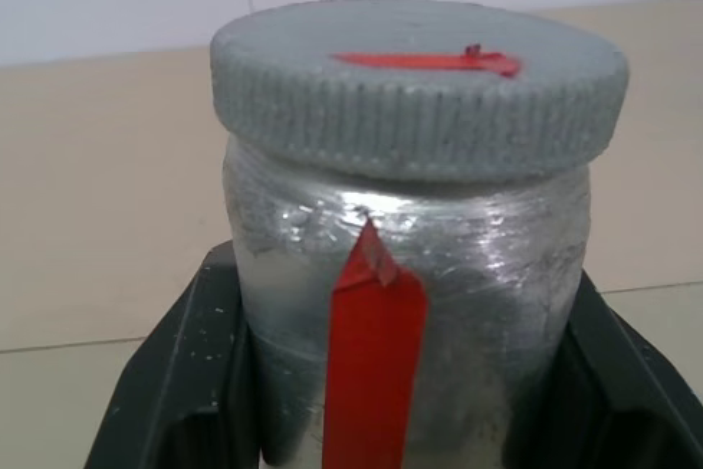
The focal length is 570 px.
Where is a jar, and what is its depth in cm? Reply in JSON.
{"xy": [463, 163], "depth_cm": 5.3}
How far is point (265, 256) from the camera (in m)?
0.06
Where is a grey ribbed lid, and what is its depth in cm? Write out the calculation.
Location: (314, 108)
Edge pixels: (213, 80), (621, 100)
Size in the image = √((621 − 213)² + (100 − 80)²) = 408 px
Physical size ≈ 4.2 cm
Depth = focal length × physical size ÷ size in the image = 570 × 4.2 ÷ 408 = 5.9 cm
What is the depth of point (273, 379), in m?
0.07
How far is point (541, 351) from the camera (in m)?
0.06
